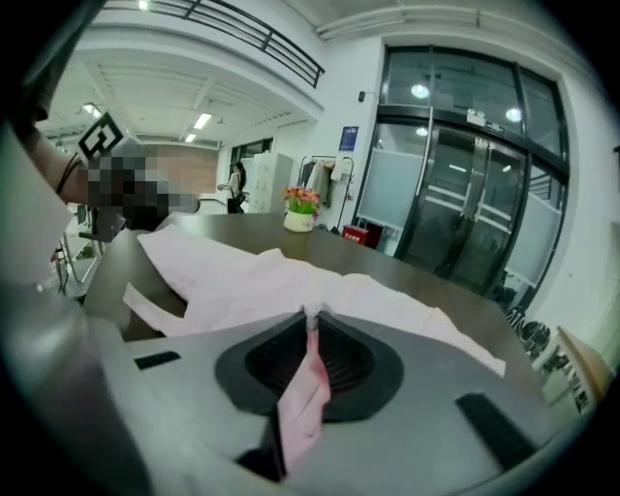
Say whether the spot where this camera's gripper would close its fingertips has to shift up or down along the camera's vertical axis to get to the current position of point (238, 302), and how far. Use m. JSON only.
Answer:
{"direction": "down", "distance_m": 0.034}

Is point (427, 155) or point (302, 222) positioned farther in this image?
point (427, 155)

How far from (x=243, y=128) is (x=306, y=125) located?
107.25 inches

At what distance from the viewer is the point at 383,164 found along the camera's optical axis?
2.178 m

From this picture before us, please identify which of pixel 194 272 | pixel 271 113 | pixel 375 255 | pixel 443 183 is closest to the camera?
pixel 194 272

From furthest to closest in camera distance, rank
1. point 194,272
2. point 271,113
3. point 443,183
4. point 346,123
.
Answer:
point 271,113 → point 346,123 → point 443,183 → point 194,272

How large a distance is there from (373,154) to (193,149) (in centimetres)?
695.1

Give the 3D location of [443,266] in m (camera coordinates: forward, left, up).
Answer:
(1.791, -2.022, -0.377)

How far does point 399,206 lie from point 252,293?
2.547m

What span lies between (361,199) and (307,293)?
262.0cm

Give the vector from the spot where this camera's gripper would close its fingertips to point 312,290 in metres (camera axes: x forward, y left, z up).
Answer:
(0.153, -0.008, -0.034)

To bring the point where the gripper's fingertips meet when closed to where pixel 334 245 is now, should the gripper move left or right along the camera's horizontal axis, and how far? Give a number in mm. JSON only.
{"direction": "right", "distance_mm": 92}

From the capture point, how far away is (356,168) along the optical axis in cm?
215.9

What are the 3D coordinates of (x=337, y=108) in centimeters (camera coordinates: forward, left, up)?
(209.3, -46.7, 243.6)

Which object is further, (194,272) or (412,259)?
(412,259)

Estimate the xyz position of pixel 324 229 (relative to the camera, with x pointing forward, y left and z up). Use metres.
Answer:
(2.180, -0.182, 0.202)

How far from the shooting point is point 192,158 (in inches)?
184.04

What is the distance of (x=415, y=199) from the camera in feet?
6.205

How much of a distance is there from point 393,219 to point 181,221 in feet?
8.545

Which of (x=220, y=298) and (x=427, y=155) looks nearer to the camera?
(x=220, y=298)

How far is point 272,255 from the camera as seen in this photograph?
1.047ft

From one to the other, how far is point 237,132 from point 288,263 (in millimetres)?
6085

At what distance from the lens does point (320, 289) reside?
268 mm

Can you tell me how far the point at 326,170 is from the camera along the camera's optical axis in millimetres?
2097

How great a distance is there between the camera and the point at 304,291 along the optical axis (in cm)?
25.3

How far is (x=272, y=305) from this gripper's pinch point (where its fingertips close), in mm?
118

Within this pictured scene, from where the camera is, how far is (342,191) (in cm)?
235.6
